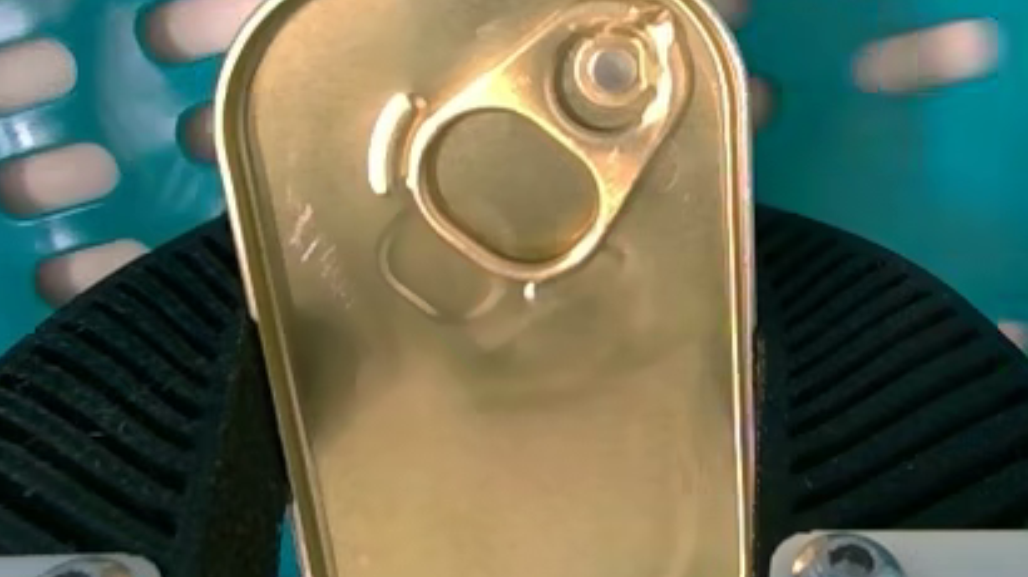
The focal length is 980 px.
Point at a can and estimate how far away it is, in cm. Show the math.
Position in the image: (482, 149)
Endpoints: (267, 359), (750, 327)
Apparent size = sqrt((750 - 267)^2 + (359 - 327)^2) = 484 px
Real size: about 5.2 cm
Distance = focal length * real size / apparent size = 980 * 5.2 / 484 = 10.5 cm
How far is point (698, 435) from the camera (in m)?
0.11
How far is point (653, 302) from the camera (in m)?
0.10
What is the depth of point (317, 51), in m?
0.10
